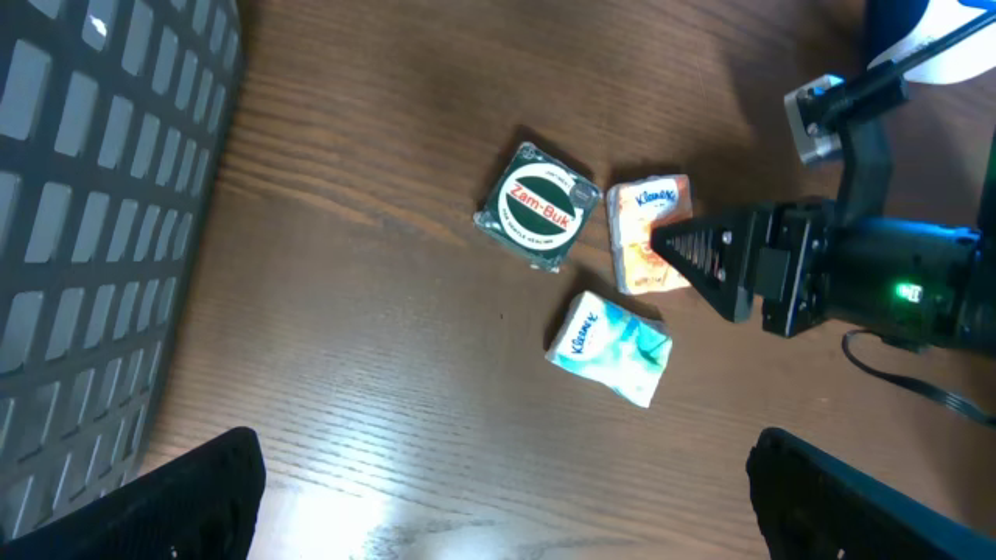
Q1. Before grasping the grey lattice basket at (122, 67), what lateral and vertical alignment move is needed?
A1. Left: 13.5cm, up: 6.2cm.

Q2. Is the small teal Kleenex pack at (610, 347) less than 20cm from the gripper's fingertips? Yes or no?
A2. No.

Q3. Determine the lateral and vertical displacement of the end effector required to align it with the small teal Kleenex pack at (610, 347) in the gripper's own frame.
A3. Right: 7.0cm, down: 10.8cm.

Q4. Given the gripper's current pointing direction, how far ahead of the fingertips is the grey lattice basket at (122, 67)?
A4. Approx. 12.2cm.

